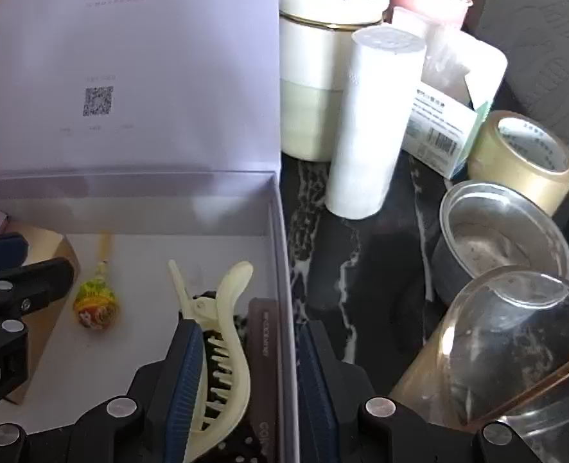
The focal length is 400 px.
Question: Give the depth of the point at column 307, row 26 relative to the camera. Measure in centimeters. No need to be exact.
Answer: Depth: 23 cm.

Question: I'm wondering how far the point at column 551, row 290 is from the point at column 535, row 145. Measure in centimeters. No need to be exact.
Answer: Roughly 26 cm.

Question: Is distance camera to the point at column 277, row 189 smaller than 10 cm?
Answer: Nope.

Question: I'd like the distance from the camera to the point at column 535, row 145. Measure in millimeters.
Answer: Approximately 322 mm.

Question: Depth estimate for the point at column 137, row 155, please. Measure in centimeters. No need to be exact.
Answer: Approximately 22 cm.

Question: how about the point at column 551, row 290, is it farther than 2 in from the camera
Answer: Yep.

